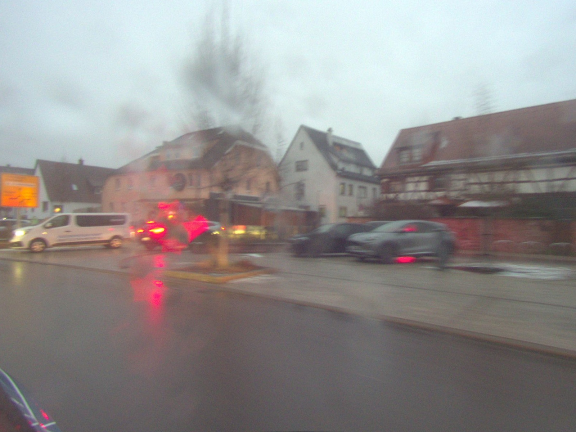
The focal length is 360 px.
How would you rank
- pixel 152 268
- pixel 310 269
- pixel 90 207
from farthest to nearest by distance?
pixel 90 207, pixel 152 268, pixel 310 269

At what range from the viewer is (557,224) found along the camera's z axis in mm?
18360

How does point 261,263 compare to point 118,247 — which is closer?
point 261,263

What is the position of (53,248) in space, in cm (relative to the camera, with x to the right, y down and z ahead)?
(-1176, 159, 1859)

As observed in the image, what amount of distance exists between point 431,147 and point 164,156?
26979 mm

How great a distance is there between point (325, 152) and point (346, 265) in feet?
113

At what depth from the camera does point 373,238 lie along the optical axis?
12.2 metres

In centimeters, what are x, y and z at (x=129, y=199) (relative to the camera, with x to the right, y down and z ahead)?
(-1724, -173, 4000)

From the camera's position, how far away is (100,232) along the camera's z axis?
19.9m

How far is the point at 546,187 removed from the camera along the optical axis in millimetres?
23240

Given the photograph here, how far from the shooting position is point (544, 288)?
7.58 metres

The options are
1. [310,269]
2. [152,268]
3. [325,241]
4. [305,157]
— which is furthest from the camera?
[305,157]

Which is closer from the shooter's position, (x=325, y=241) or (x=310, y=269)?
(x=310, y=269)

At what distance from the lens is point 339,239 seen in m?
12.7

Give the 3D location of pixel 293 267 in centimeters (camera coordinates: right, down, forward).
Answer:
(21, 164, 1178)

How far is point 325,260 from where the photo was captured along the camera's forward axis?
46.7 feet

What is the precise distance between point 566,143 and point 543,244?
31.7 feet

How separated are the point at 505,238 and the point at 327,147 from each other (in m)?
30.4

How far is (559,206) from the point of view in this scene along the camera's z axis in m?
22.6

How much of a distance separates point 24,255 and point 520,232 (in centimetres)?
2499

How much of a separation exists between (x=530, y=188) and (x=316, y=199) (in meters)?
23.9

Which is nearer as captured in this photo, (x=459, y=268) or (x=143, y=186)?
(x=459, y=268)

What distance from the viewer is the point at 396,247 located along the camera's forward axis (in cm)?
1209
